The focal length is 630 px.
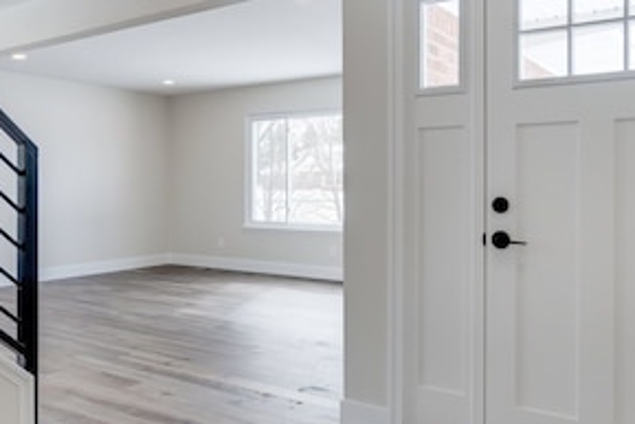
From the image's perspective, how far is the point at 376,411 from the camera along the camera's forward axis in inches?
120

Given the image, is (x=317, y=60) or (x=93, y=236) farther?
(x=93, y=236)

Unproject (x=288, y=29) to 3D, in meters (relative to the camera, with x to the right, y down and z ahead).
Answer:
(-0.26, -1.57, 5.34)

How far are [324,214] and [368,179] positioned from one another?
511 cm

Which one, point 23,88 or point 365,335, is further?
point 23,88

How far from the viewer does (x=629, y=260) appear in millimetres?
2560

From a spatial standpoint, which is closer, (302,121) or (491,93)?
(491,93)

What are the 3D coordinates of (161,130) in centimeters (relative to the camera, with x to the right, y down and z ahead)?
(-235, -122, 917)

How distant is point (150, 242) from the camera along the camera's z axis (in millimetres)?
9079

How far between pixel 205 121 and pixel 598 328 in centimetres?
707

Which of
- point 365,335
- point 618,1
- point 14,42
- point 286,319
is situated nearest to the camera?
point 618,1

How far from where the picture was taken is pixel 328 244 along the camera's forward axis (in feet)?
26.2

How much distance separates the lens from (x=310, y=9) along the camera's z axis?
4751 millimetres

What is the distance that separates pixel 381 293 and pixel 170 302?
3866mm

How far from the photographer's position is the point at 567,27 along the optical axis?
8.67 ft

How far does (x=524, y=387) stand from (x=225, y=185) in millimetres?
6468

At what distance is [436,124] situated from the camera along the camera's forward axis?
2929 mm

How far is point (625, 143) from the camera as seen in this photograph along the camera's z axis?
2.55m

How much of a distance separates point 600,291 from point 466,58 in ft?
3.66

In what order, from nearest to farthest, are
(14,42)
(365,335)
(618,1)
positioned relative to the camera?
(618,1) < (365,335) < (14,42)

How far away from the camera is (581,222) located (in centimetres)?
264

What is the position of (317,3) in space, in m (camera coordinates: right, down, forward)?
(-0.01, -1.53, 4.57)

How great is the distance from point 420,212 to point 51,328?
3569 millimetres
